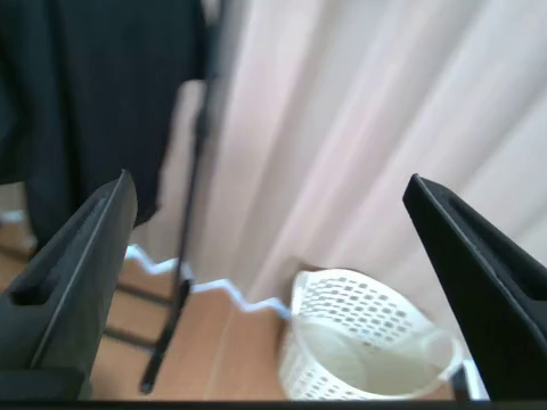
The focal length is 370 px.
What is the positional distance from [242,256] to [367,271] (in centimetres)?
39.8

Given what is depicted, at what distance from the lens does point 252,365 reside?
117.2cm

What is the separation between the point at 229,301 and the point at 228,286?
5.5 cm

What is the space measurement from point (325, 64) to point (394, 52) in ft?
0.43

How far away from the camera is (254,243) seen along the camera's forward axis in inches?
44.70

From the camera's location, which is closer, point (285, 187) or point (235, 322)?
point (285, 187)

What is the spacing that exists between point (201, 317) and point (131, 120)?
74.2 cm

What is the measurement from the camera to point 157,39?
692mm

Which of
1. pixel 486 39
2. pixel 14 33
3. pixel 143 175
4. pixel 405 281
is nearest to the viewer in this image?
pixel 14 33

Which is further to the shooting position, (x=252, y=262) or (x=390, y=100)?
(x=252, y=262)

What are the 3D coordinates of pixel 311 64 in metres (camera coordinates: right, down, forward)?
(0.078, -0.293, 0.767)

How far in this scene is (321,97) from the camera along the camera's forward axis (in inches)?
30.87

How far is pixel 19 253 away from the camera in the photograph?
120.2cm

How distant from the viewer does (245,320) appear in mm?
1276

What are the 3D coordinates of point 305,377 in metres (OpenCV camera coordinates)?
(0.082, 0.444, 0.941)

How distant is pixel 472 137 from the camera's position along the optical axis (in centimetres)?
77.5

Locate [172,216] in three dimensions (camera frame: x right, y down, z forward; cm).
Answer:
(-32.4, 3.9, 114.8)

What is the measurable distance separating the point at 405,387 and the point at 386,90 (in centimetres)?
81.9

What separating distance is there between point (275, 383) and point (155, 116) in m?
0.88

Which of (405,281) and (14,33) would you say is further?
(405,281)

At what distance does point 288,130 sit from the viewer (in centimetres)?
87.8

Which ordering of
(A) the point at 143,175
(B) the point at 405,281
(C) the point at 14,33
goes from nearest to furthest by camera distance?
(C) the point at 14,33 → (A) the point at 143,175 → (B) the point at 405,281

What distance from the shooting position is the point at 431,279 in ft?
3.56
